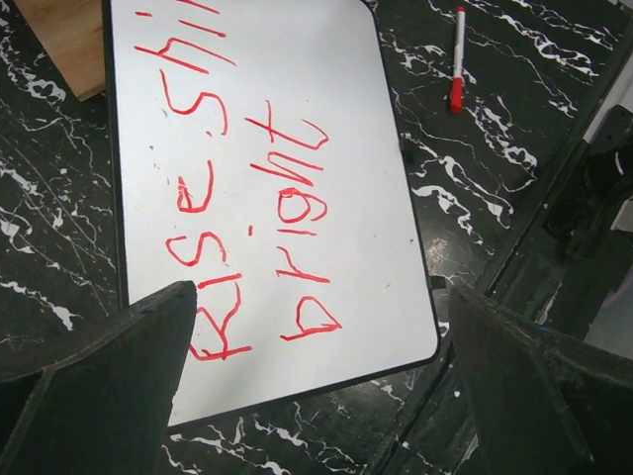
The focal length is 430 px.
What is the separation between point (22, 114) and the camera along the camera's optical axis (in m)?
0.473

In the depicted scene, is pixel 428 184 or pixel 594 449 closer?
pixel 594 449

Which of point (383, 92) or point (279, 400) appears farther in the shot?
point (383, 92)

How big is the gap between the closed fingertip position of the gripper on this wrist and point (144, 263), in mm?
170

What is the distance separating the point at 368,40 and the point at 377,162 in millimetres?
156

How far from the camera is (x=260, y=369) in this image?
0.307m

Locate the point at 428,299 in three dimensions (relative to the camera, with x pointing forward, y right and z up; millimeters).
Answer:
(435, 115, -63)

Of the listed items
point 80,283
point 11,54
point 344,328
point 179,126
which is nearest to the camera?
point 179,126

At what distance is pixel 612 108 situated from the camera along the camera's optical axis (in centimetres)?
53.6

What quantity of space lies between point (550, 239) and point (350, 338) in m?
0.296

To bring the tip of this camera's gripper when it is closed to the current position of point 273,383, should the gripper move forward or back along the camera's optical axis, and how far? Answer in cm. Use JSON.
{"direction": "forward", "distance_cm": 16.1}

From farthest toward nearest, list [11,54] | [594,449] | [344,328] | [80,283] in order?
[11,54] → [80,283] → [344,328] → [594,449]

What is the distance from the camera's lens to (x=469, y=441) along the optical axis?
17.70 inches

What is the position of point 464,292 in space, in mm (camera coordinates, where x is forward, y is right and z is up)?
(133, 47, -17)

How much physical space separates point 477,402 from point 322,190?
28.6cm

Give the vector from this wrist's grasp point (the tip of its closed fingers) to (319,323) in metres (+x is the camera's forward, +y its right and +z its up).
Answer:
(0.198, 0.002, -0.050)

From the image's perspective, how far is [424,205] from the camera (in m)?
0.493

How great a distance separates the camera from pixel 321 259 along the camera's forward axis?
0.365 m

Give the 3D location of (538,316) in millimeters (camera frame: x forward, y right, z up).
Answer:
(480, 255, -90)

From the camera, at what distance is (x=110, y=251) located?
45.5cm

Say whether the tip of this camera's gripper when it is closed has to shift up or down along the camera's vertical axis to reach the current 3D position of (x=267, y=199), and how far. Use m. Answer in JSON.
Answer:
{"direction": "up", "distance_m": 0.050}

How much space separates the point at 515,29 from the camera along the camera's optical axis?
546 mm

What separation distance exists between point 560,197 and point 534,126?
0.095m

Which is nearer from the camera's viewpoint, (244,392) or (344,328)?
(244,392)

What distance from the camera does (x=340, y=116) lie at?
1.398 ft

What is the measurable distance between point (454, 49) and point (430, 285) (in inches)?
11.98

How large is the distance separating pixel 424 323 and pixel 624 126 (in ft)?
1.218
